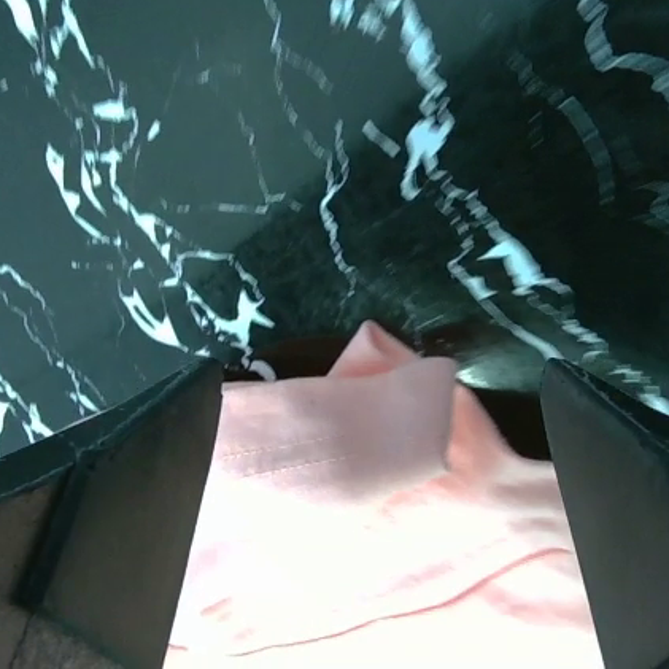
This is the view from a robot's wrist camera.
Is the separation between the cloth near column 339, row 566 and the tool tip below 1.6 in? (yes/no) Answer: No
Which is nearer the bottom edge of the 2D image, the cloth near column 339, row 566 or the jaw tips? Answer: The cloth near column 339, row 566
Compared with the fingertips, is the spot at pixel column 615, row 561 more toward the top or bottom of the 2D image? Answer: Bottom
